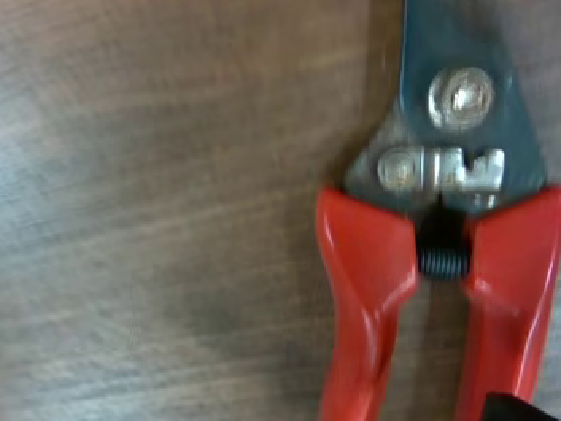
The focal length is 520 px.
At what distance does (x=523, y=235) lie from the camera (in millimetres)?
112

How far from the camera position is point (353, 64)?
11.8 cm

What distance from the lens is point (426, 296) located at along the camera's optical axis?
0.430ft

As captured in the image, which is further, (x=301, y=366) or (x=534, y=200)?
(x=301, y=366)

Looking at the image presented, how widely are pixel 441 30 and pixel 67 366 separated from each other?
125 mm

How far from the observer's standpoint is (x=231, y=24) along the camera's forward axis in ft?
0.38

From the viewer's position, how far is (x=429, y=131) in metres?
0.11

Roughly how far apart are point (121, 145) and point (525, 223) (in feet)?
0.30

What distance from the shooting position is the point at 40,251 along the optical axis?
129mm

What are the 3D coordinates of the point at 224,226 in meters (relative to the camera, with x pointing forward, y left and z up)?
(0.127, 0.014, -0.004)

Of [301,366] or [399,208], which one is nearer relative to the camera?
[399,208]

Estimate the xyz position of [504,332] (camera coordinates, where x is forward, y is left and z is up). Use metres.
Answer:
(0.116, -0.048, -0.027)

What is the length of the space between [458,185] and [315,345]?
0.177 ft

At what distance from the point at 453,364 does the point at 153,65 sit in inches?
4.13

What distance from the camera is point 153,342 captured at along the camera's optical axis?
0.14 metres

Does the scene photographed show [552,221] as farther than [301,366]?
No

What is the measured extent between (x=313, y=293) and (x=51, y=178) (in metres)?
0.07

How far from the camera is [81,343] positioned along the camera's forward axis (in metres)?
0.14

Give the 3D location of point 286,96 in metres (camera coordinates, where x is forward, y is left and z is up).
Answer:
(0.120, -0.001, 0.026)

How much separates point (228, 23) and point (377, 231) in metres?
0.06

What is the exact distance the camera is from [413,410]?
13.9 centimetres
